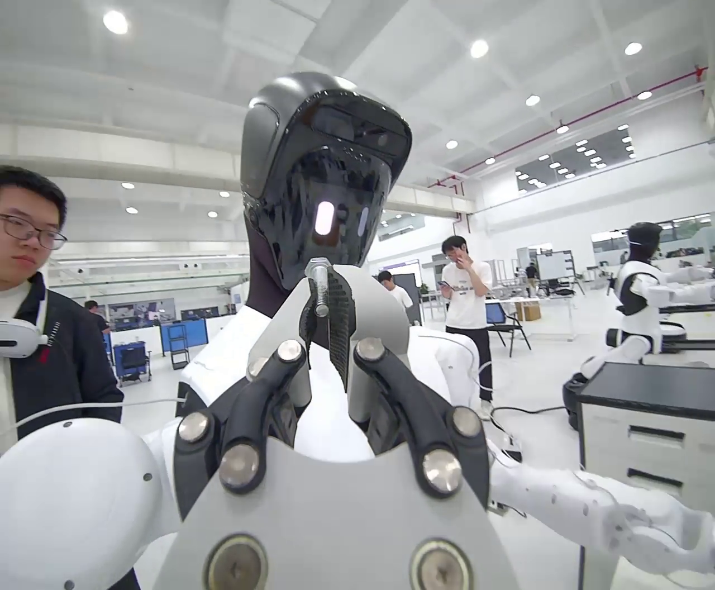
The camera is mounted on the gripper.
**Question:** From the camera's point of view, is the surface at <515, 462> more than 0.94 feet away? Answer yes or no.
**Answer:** yes

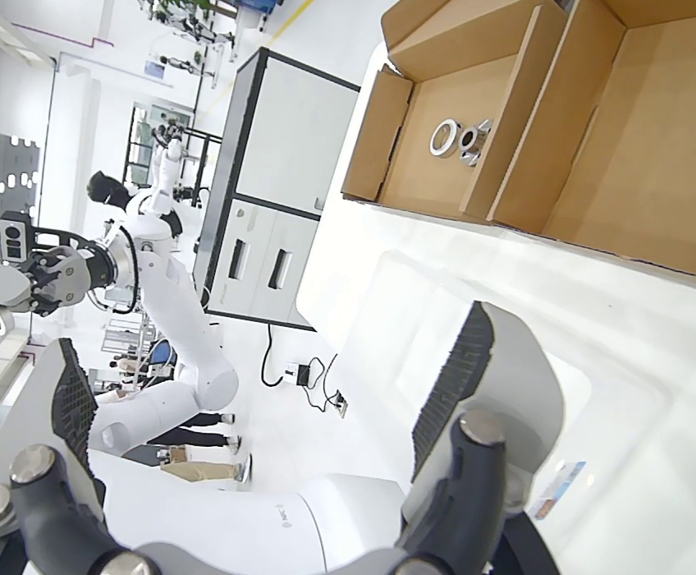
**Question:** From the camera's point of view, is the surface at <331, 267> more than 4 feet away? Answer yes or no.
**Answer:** no

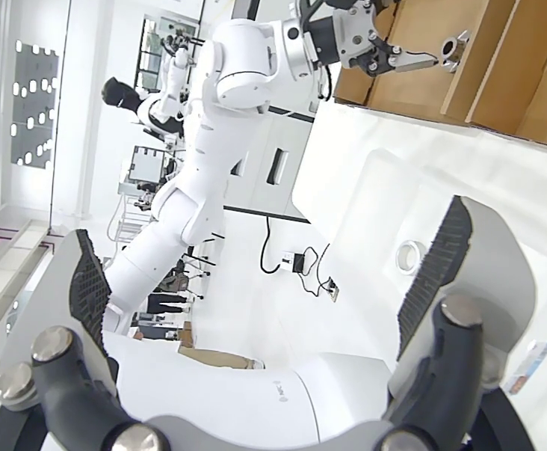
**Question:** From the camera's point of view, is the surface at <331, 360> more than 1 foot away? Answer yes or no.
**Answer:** yes

